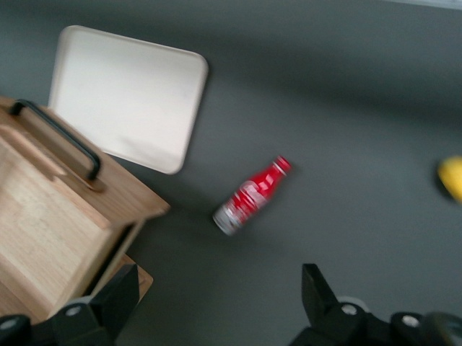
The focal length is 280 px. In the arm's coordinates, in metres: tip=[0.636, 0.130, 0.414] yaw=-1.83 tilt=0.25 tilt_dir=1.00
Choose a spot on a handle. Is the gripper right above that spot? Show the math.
Handle: pixel (19, 104)
Spot straight below the gripper: (280, 187)
Gap right in the image ≈ -0.350 m
Gap up in the image ≈ 0.146 m
Image right, in the arm's axes = (cos(yaw), sin(yaw)) = (cos(-1.83), sin(-1.83)) = (-0.256, -0.967)
Image up, in the arm's axes = (-sin(yaw), cos(yaw)) = (0.967, -0.256)
Move = gap right × image right + gap up × image up = -0.350 × (-0.256, -0.967) + 0.146 × (0.967, -0.256) = (0.231, 0.301) m
Target = tip + move = (0.636, 0.130) + (0.231, 0.301) = (0.867, 0.431) m
Length of the move = √(0.231² + 0.301²) = 0.379 m
Lined up (within 0.02 m)? 0.379 ≥ 0.02, so no
